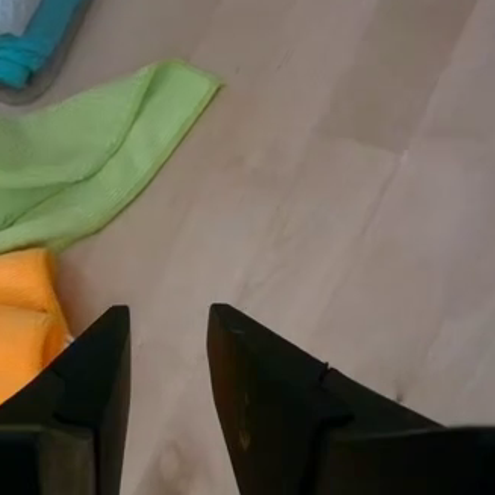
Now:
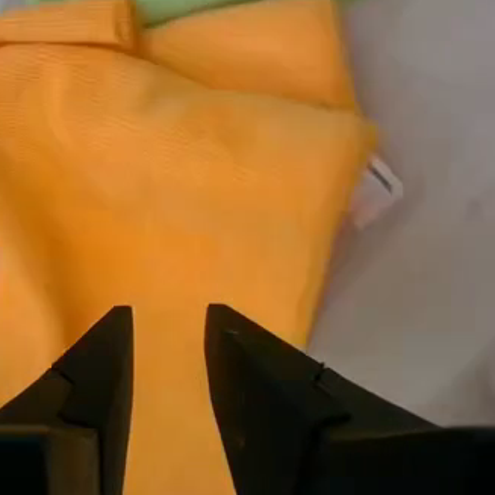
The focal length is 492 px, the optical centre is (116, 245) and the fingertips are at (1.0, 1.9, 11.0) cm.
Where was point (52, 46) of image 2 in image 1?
out of view
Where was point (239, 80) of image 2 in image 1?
out of view
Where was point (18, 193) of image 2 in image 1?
out of view
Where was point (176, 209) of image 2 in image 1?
out of view
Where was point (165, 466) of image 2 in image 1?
out of view
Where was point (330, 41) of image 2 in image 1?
[44, 274]
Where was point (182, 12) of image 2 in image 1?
out of view
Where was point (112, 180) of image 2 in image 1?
out of view
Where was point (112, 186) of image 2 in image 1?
out of view
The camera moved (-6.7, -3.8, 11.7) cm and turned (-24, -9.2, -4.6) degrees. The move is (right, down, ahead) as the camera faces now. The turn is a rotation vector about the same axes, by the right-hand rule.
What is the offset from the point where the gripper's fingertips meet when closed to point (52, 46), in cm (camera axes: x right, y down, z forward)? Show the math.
Match in image 1: out of view, so can't triangulate
Depth by eye ≈ 19.9 cm
Right of the camera = (x - centre x) * depth / focal length = (52 - 116) * 19.9 / 492 = -2.6 cm
Down from the camera = (y - centre y) * depth / focal length = (46 - 245) * 19.9 / 492 = -8.0 cm
From the fingertips = (right, down, depth) - fingertips = (-2.6, -8.0, 19.9) - (1.0, 1.9, 11.0) = (-3.6, -9.9, 8.9) cm
If I closed now, would that point be between the fingertips? no
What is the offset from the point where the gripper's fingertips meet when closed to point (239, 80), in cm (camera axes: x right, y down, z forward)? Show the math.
Match in image 1: out of view, so can't triangulate
Depth by eye ≈ 18.3 cm
Right of the camera = (x - centre x) * depth / focal length = (239 - 116) * 18.3 / 492 = 4.6 cm
Down from the camera = (y - centre y) * depth / focal length = (80 - 245) * 18.3 / 492 = -6.1 cm
From the fingertips = (right, down, depth) - fingertips = (4.6, -6.1, 18.3) - (1.0, 1.9, 11.0) = (3.6, -8.0, 7.3) cm
If I closed now, would that point be between the fingertips? no
